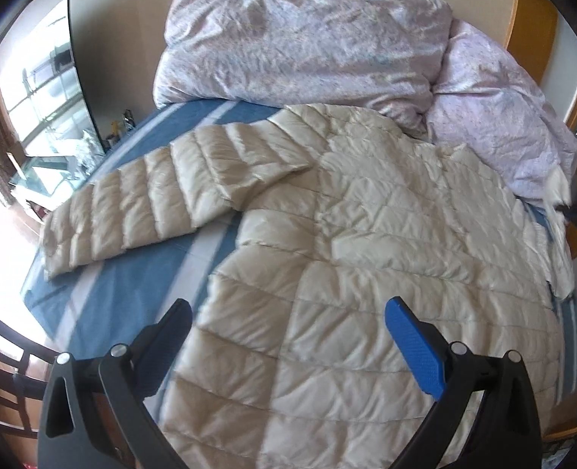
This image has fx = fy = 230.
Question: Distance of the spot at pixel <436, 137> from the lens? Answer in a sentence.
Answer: The range from the camera to the spot at pixel <436, 137> is 15.6 inches.

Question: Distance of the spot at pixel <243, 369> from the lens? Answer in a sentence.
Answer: The range from the camera to the spot at pixel <243, 369> is 5.8 inches.

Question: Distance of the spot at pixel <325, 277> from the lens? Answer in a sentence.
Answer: The range from the camera to the spot at pixel <325, 277> is 7.4 inches.

